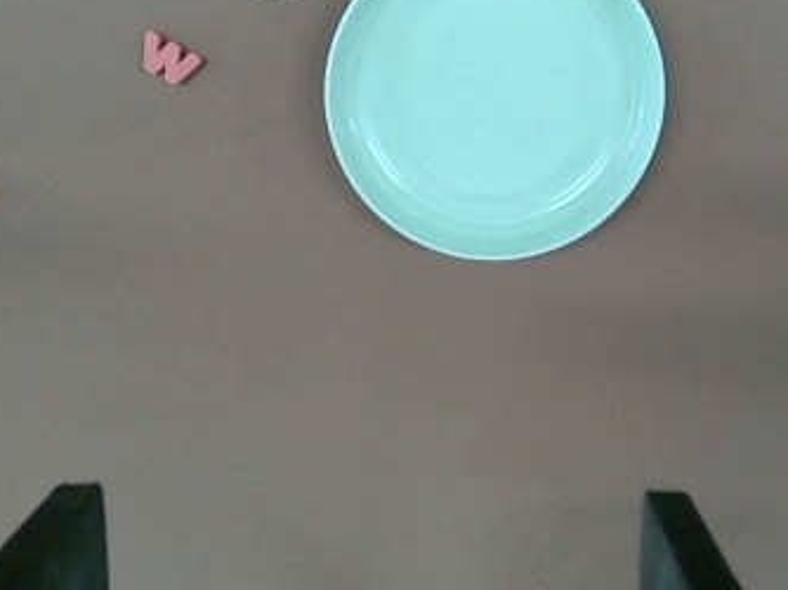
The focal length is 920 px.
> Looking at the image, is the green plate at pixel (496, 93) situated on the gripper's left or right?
Right, no doubt.
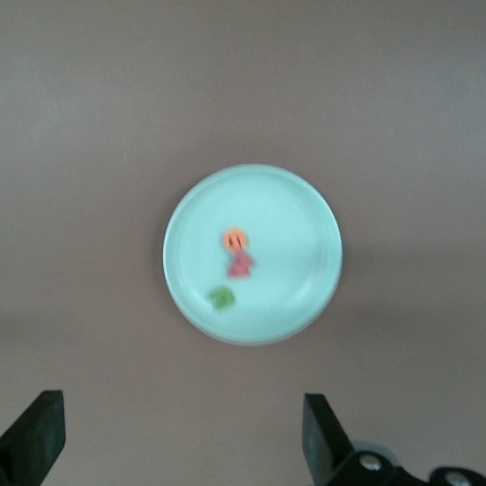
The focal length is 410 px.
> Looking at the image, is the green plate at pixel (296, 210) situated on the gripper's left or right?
Right, no doubt.
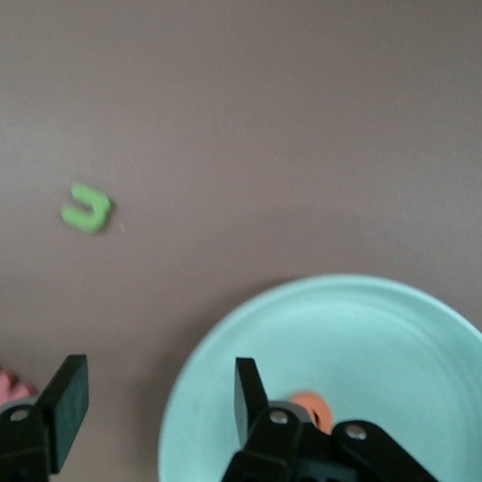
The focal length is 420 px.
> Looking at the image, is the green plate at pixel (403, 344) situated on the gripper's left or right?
Right, no doubt.
